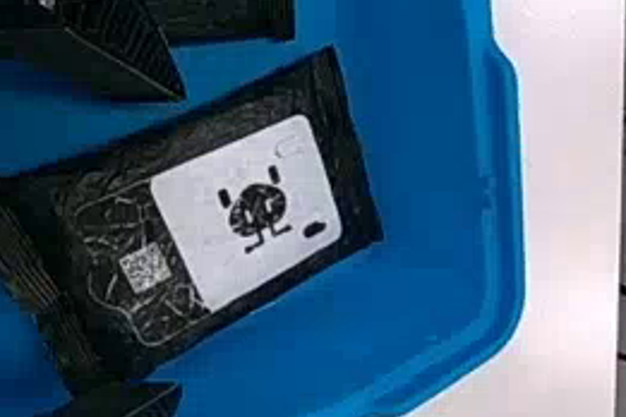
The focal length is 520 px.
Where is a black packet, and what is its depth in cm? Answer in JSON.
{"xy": [68, 224], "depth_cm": 16.2}
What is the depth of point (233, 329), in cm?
23.4
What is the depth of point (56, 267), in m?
0.167
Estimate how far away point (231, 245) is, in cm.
19.6
